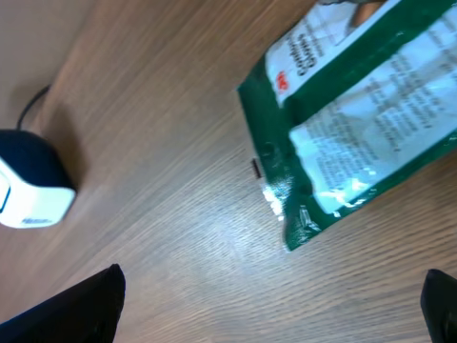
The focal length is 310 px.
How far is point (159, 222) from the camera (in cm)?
31.5
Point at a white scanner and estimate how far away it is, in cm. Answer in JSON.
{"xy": [23, 190], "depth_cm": 35.3}
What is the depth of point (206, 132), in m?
0.270
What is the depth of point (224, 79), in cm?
25.5
